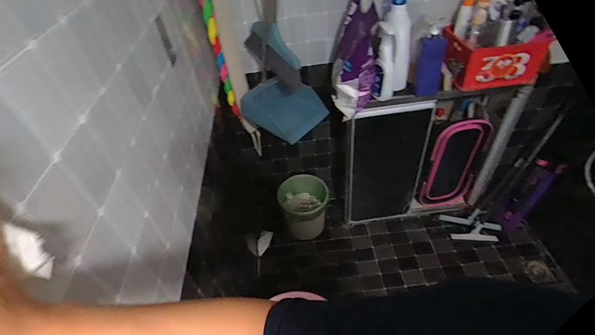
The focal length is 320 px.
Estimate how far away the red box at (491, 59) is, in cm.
122.2
